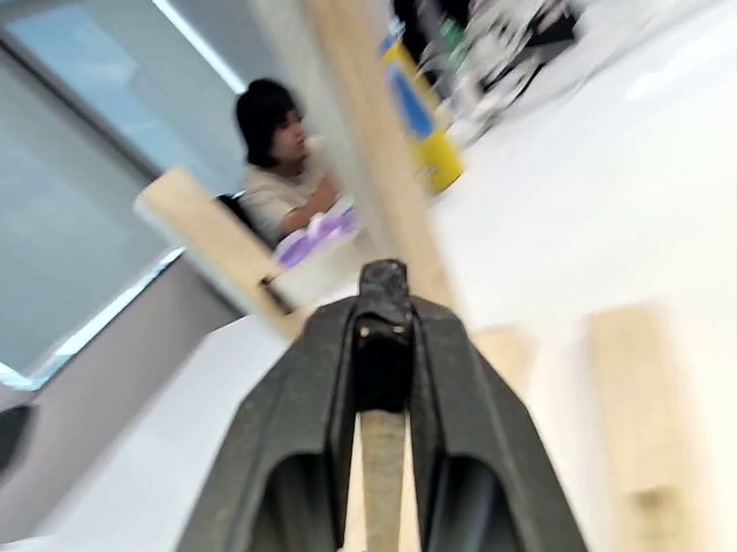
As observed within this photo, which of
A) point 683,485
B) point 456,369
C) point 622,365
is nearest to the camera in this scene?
point 456,369

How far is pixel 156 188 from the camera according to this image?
254 mm

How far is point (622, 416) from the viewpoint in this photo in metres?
0.173

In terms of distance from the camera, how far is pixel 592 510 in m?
0.154

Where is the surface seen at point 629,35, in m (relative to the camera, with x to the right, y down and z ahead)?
(0.379, -0.383, 0.508)

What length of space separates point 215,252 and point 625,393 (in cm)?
27.5

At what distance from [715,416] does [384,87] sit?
201 millimetres

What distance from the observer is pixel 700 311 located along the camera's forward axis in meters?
0.185

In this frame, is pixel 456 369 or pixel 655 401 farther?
pixel 655 401

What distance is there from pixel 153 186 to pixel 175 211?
22mm

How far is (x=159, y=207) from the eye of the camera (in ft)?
0.815

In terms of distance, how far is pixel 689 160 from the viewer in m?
0.267

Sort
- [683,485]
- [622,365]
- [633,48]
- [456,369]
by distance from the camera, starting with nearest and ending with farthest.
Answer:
[456,369] < [683,485] < [622,365] < [633,48]

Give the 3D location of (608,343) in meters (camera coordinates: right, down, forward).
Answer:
(0.138, 0.029, 0.204)

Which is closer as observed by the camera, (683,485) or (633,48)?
(683,485)

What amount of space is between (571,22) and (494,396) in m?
0.865

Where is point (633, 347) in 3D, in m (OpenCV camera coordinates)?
(0.144, 0.030, 0.193)

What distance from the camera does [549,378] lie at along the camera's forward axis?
0.211m

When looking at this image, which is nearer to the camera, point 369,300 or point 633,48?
point 369,300

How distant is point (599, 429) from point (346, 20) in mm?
215

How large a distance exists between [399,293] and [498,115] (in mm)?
669

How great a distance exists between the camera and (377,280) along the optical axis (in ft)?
0.301

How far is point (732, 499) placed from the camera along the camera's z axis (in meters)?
0.128
